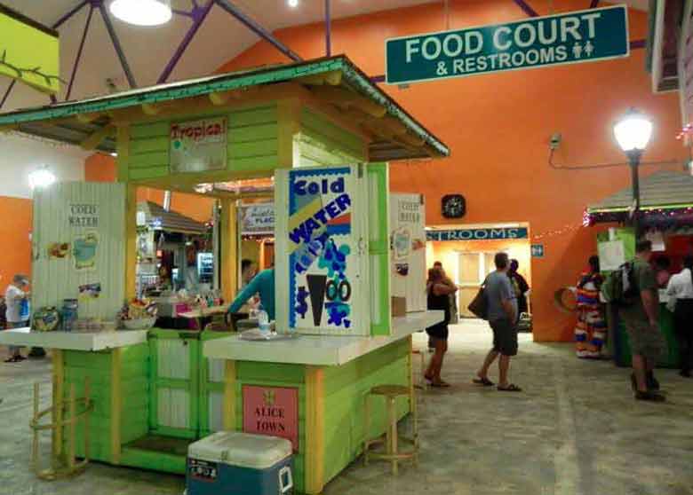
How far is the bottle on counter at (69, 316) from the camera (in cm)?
434.8
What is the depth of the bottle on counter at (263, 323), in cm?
379.5
